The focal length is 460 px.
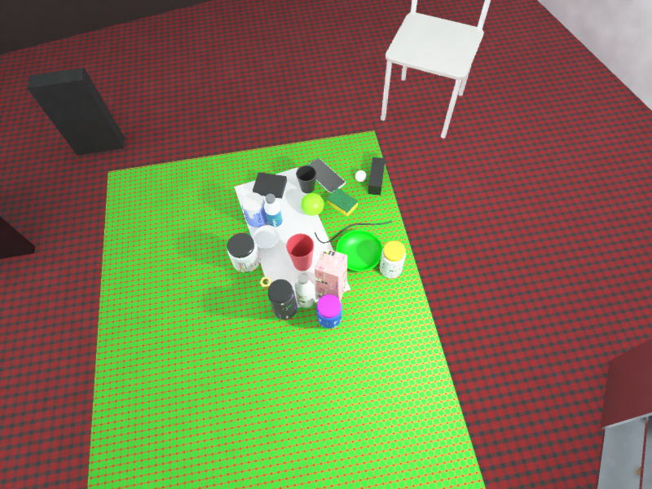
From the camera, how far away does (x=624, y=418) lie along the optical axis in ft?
5.884

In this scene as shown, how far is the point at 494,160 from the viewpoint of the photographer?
8.783ft

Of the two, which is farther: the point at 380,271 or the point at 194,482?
the point at 380,271

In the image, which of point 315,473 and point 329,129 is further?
point 329,129

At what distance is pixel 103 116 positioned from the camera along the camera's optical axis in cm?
256.0

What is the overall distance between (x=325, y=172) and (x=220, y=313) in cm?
61.6

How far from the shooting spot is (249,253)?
139.2cm

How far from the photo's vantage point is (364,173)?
161.9 centimetres

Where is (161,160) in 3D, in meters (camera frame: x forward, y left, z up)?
(2.741, 0.968, 0.497)

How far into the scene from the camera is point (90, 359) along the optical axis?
2.162m

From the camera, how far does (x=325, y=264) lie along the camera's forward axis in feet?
4.147

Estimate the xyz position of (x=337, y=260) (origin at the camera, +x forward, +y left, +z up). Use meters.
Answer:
(1.269, -0.030, -0.043)

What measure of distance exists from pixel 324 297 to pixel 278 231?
315 millimetres

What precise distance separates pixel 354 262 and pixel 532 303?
120.3 cm

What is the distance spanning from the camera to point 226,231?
1.558m

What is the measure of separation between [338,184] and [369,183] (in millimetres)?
116

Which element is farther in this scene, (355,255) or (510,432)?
(510,432)
